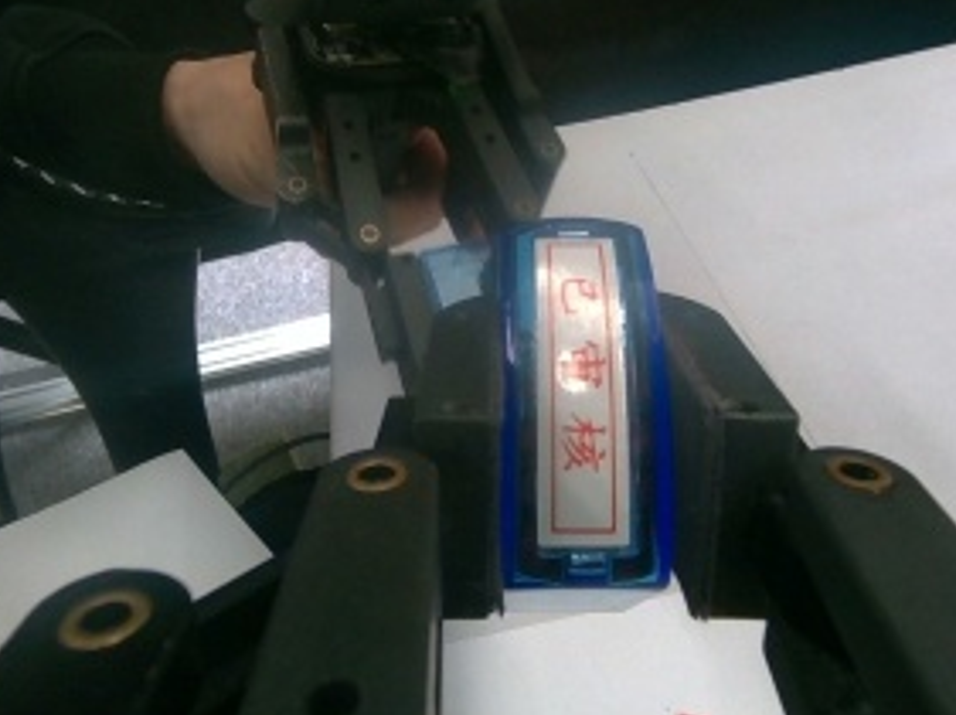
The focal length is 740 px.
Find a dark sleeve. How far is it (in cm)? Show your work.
Pixel: (42, 73)
Edge pixels: (57, 176), (117, 34)
Apparent span = √((117 - 57)² + (176 - 34)²) = 154 px
Physical span ≈ 5.9 cm
Distance = focal length · physical span / apparent span = 740 · 5.9 / 154 = 28.4 cm
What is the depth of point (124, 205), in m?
0.292
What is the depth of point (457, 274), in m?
0.186
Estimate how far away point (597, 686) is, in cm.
24.3
